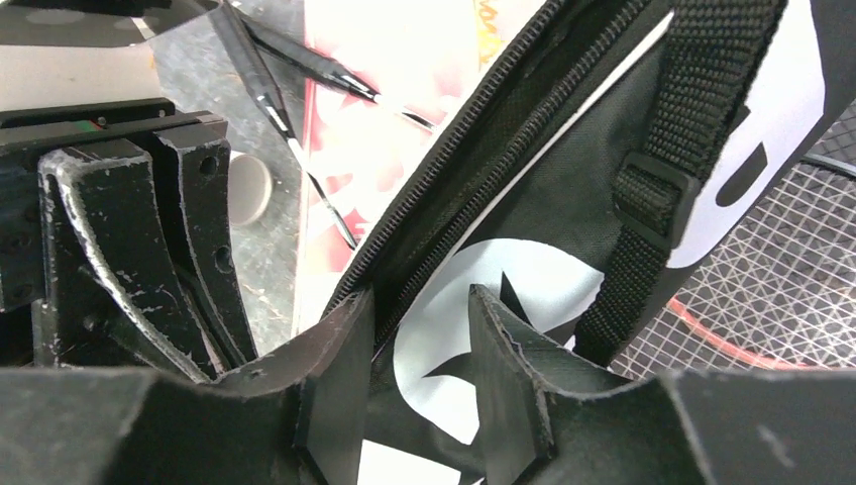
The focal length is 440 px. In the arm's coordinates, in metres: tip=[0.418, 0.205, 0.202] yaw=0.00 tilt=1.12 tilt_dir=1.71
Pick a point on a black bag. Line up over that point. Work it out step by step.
Black bag: at (614, 164)
Going straight down, the gripper lands at: (421, 293)
Error right in the image ≈ 0.062 m
Error up in the image ≈ 0.032 m
Image right, in the arm's axes = (cos(yaw), sin(yaw)) = (cos(0.00), sin(0.00)) = (1.000, 0.000)
Image up, in the arm's axes = (-sin(yaw), cos(yaw)) = (0.000, 1.000)
Move = error right × image right + error up × image up = 0.062 × (1.000, 0.000) + 0.032 × (0.000, 1.000) = (0.062, 0.032) m
New position = tip + move = (0.418, 0.205) + (0.062, 0.032) = (0.480, 0.237) m
Length of the move = √(0.062² + 0.032²) = 0.070 m
Lined up to begin with (within 0.02 m)? 0.070 ≥ 0.02, so no
